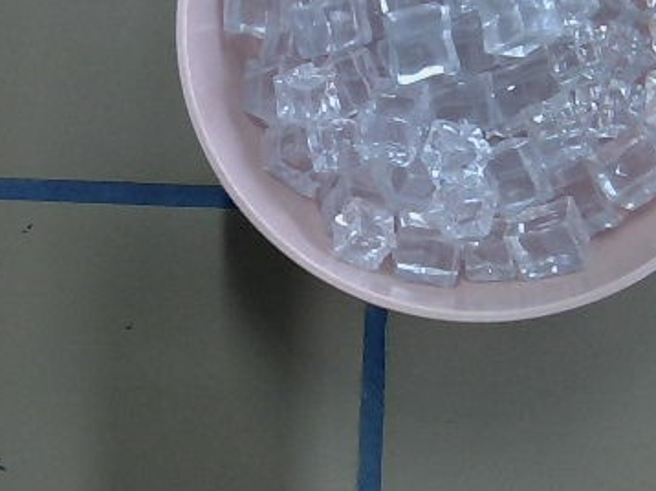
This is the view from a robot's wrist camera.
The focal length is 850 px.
camera depth of the surface at x=471, y=402 - 37.1 centimetres
distance camera to the surface at x=215, y=277 - 38.1 centimetres
extra depth of the surface at x=224, y=486 over the surface at x=631, y=2 - 5.8 centimetres
the surface at x=169, y=99 distance to camera - 38.7 centimetres
